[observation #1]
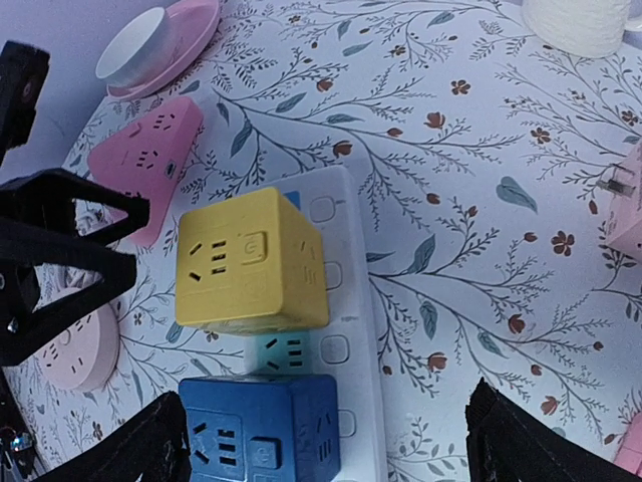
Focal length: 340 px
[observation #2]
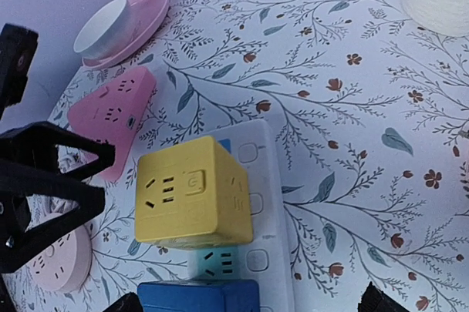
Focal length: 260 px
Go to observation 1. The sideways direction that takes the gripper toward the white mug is right.
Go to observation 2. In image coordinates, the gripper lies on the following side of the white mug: left.
